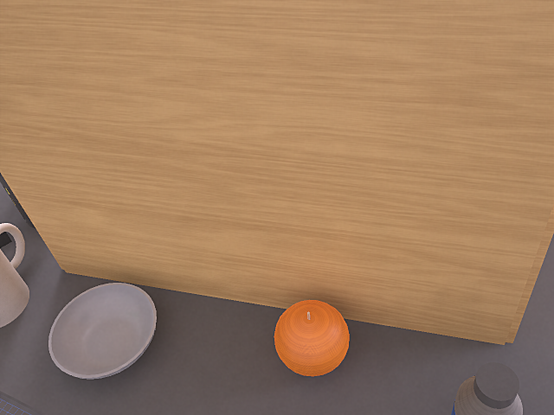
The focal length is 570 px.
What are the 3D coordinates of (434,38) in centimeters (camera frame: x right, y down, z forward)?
(9.7, -10.4, 34.8)

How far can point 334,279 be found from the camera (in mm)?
560

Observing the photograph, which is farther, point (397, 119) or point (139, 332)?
point (139, 332)

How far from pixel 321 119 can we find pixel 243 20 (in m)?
0.09

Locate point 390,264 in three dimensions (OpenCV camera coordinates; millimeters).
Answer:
(104, 52, 519)

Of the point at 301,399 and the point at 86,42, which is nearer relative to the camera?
the point at 86,42

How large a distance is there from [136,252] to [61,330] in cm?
11.6

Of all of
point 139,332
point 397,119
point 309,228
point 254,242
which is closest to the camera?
point 397,119

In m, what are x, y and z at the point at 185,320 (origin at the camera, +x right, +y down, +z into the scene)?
(-0.101, 0.125, 0.628)

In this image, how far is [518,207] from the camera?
429 mm

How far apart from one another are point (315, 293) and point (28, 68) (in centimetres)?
33.9

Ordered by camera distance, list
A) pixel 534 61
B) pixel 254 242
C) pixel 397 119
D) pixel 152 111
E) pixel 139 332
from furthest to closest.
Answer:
pixel 139 332, pixel 254 242, pixel 152 111, pixel 397 119, pixel 534 61

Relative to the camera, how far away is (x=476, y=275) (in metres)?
0.50

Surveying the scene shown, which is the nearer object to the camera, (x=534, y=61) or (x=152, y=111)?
(x=534, y=61)

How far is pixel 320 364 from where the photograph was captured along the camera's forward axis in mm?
526

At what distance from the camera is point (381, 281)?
54.2 cm

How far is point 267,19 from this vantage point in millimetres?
368

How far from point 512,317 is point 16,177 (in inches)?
19.84

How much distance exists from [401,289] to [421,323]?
0.06 m

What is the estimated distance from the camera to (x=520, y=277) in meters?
0.49

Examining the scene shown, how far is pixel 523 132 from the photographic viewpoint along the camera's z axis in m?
0.38

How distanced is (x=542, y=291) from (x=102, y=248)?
478 mm

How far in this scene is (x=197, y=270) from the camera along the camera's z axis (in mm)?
613
